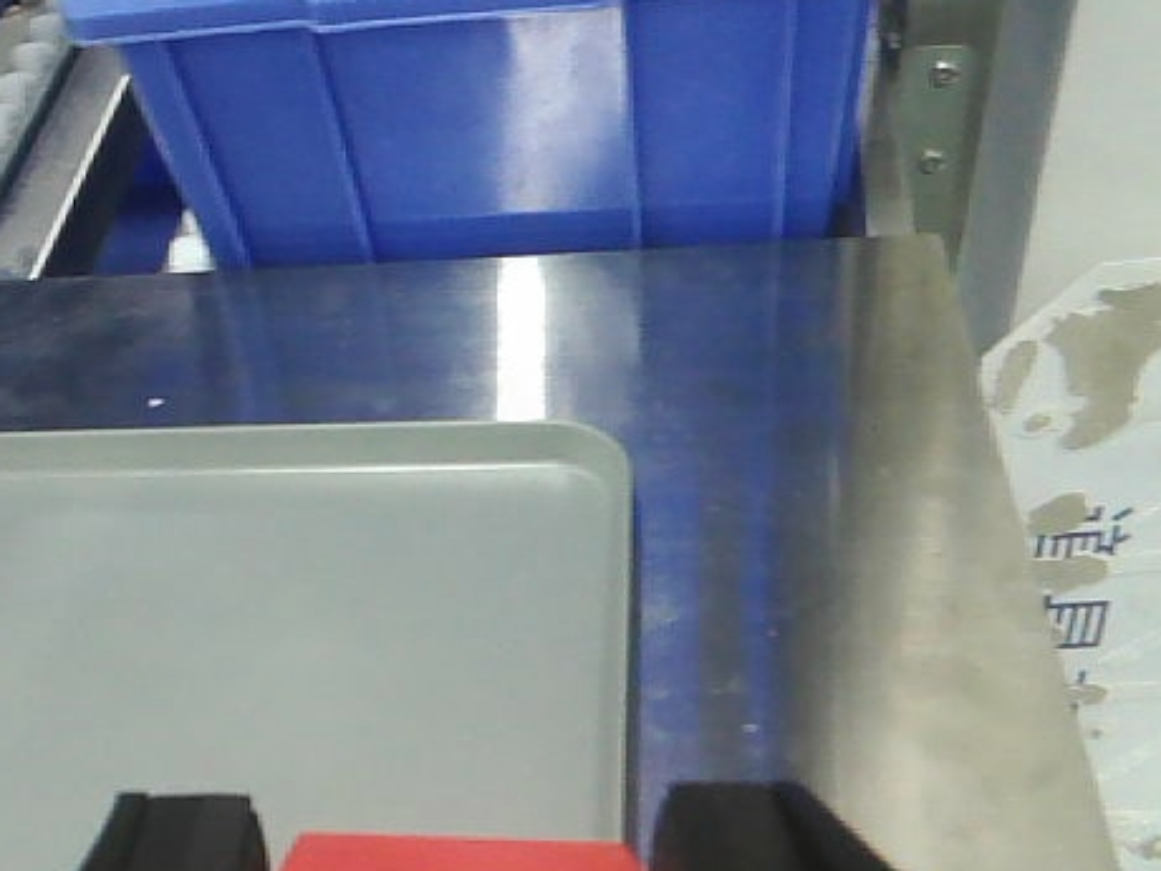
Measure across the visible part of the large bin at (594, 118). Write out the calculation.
True size ≈ 31.5 cm
Edges: (150, 118), (854, 118)
Size in pixels = 854 − 150 = 704 px
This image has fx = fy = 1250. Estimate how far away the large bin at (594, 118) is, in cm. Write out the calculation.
Distance from the camera = focal length × true size / size in pixels = 1250 × 31.5 / 704 = 55.9 cm
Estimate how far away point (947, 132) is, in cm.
67.6
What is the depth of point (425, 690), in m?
0.420
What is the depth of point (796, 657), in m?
0.408
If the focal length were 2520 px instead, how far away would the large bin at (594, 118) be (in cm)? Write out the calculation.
Distance from the camera = focal length × true size / size in pixels = 2520 × 31.5 / 704 = 112.8 cm
